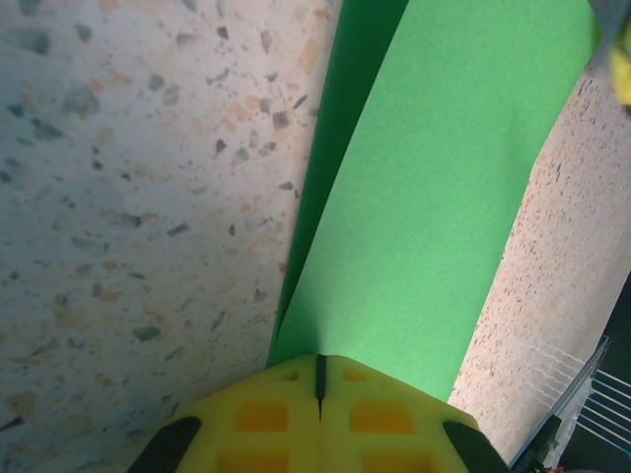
Ranking the spot at (312, 245) and the spot at (54, 108) by depth, the farther comes out as the spot at (312, 245).
When the spot at (326, 347) and the spot at (79, 211) are compared by camera distance, the farther is the spot at (326, 347).
A straight line from the spot at (231, 245) to the spot at (312, 245) would be 2 cm long.
Of the spot at (399, 28) and the spot at (135, 116), the one with the larger depth is the spot at (399, 28).
Measured from the camera, the spot at (231, 245) is 7 cm away.
